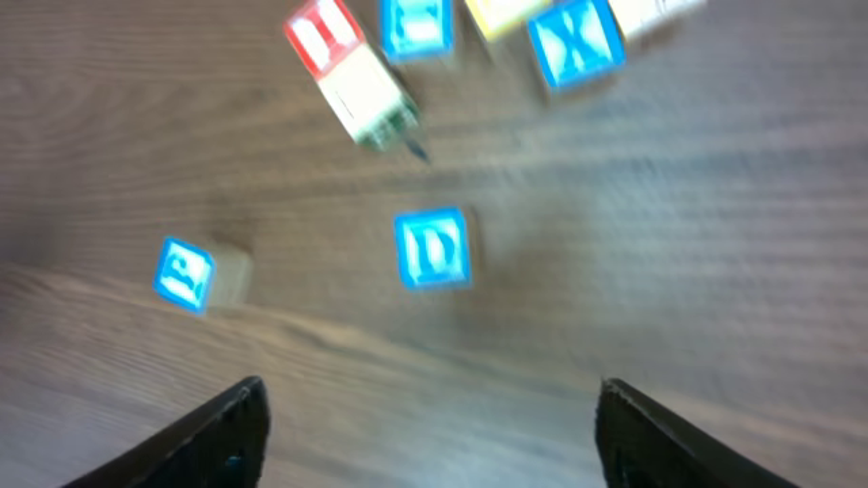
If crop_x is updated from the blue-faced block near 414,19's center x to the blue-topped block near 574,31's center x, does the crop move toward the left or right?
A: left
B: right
B
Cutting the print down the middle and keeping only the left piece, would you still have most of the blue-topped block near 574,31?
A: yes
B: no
B
